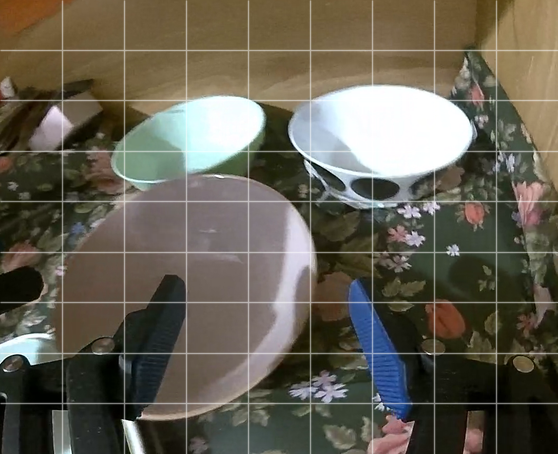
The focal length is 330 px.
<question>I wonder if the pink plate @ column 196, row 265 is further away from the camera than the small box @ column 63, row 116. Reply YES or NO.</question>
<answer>NO</answer>
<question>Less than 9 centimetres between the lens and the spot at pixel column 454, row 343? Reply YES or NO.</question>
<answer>NO</answer>
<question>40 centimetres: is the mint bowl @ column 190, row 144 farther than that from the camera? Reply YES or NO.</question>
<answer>NO</answer>
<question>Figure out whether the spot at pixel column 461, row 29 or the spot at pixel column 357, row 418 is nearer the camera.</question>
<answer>the spot at pixel column 357, row 418</answer>
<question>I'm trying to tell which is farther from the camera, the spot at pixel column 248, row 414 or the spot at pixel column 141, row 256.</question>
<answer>the spot at pixel column 141, row 256</answer>
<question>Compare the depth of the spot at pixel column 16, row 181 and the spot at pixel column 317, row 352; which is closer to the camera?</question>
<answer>the spot at pixel column 317, row 352</answer>
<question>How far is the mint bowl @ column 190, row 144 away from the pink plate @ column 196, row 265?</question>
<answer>roughly 17.0 centimetres</answer>
